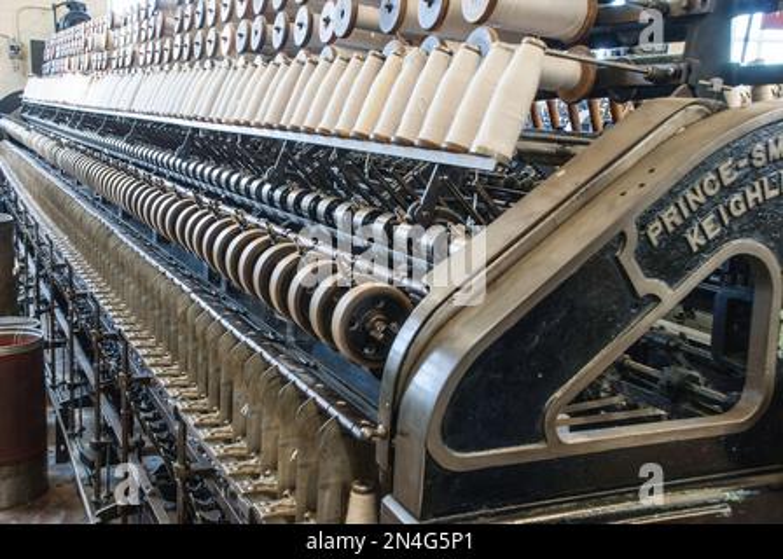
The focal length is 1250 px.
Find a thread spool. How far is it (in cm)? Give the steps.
Location: (511, 102)
Endpoints: (490, 156), (537, 41)
Size in the image = sqrt((537 - 490)^2 + (156 - 41)^2) = 124 px
Physical size: about 24.8 cm
Depth = focal length * physical size / size in the image = 1250 * 24.8 / 124 = 250.0 cm
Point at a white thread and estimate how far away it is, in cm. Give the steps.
Location: (450, 96)
Endpoints: (427, 144), (472, 48)
Size in the image = sqrt((472 - 427)^2 + (144 - 48)^2) = 106 px
Physical size: about 22.4 cm
Depth = focal length * physical size / size in the image = 1250 * 22.4 / 106 = 264.2 cm
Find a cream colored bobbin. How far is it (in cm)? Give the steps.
Location: (478, 98)
Endpoints: (453, 151), (504, 44)
Size in the image = sqrt((504 - 453)^2 + (151 - 44)^2) = 119 px
Physical size: about 24.0 cm
Depth = focal length * physical size / size in the image = 1250 * 24.0 / 119 = 252.1 cm
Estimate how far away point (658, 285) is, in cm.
246.7
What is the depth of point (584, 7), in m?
2.842
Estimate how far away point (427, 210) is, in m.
2.870
